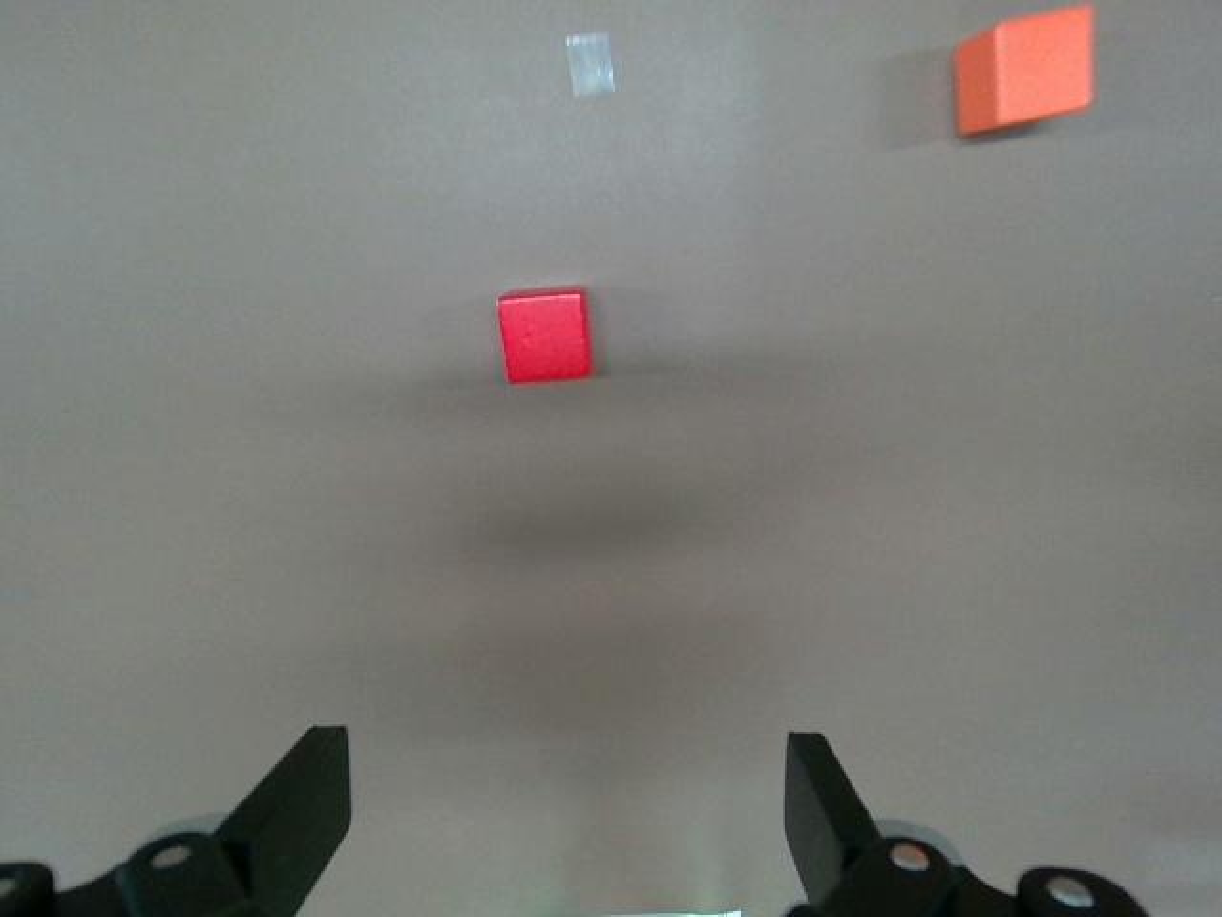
1. What width must the gripper clear to close on the red block at pixel <545, 329>?
A) 1.0 inches
B) 1.9 inches
B) 1.9 inches
